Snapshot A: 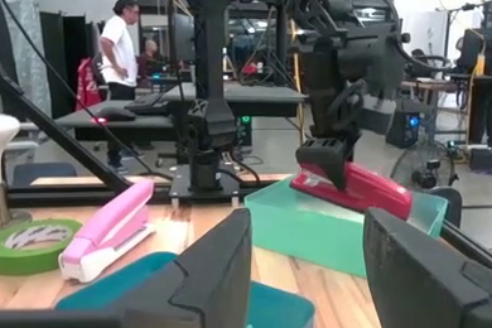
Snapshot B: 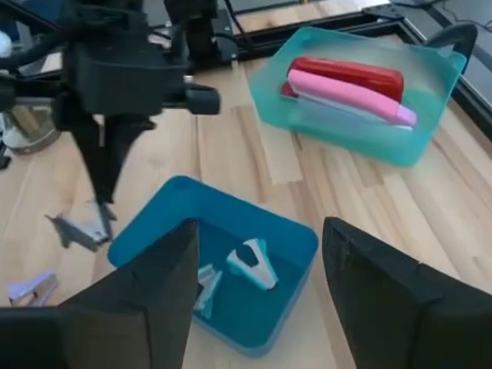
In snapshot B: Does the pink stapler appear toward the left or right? right
